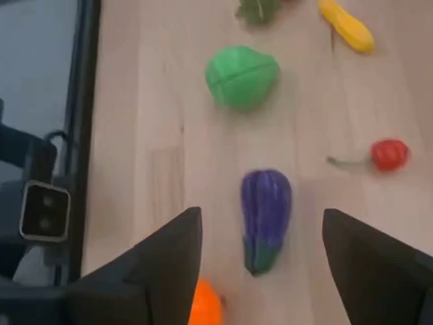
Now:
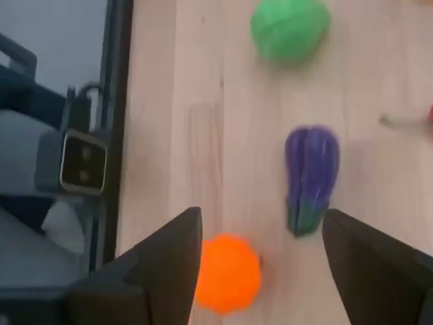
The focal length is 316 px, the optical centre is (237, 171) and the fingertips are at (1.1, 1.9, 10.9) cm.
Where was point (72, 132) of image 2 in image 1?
[33, 182]
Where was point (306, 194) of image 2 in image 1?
[261, 234]
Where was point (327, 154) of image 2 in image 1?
[280, 193]
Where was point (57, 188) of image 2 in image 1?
[18, 238]
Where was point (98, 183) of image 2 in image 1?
[60, 230]
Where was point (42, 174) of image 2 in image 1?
[1, 225]
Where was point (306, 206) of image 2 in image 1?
[261, 246]
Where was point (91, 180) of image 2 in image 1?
[53, 227]
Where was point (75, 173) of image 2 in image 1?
[36, 222]
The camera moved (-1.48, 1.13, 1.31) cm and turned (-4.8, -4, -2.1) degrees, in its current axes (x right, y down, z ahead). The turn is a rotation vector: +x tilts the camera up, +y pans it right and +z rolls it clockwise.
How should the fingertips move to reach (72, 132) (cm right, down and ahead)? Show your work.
In image 1: (33, 182)
Lens distortion: small
Without the rotation = (33, 182) rotated by (4.8, 4, 2.1) degrees = (63, 149)
Parallax in y = 149 - 132 = 17 px
Pixels from centre = 149 - 171 = -22 px
Depth = (focal length × move down - pixels from centre × move ahead) / parallax = (316 × 1.13 - (-22) × 1.31) / 17 = (357.08 - (-28.82)) / 17 = 385.9 / 17 = 22.7 cm
Right of the camera = (x - centre x) × depth / focal length = (72 - 237) × 22.7 / 316 = -11.9 cm
Down from the camera = (y - centre y) × depth / focal length = (132 - 171) × 22.7 / 316 = -2.8 cm
From the fingertips = (right, down, depth) - fingertips = (-11.9, -2.8, 22.7) - (1.1, 1.9, 10.9) = (-13.0, -4.7, 11.8) cm
Would the fingertips close on that exact spot? no
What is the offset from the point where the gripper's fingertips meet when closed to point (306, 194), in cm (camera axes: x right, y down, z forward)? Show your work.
In image 1: (261, 234)
Lens distortion: small
Without the rotation = (261, 234) rotated by (4.8, 4, 2.1) degrees = (281, 208)
Parallax in x = 281 - 306 = -25 px
Pixels from centre = 281 - 237 = 44 px
Depth = (focal length × move right - pixels from centre × move ahead) / parallax = (316 × (-1.48) - 44 × 1.31) / (-25) = (-467.68 - 57.64) / (-25) = -525.32 / (-25) = 21.0 cm
Right of the camera = (x - centre x) × depth / focal length = (306 - 237) × 21.0 / 316 = 4.6 cm
Down from the camera = (y - centre y) × depth / focal length = (194 - 171) × 21.0 / 316 = 1.5 cm
From the fingertips = (right, down, depth) - fingertips = (4.6, 1.5, 21.0) - (1.1, 1.9, 10.9) = (3.5, -0.4, 10.1) cm
Would the fingertips close on that exact spot? no
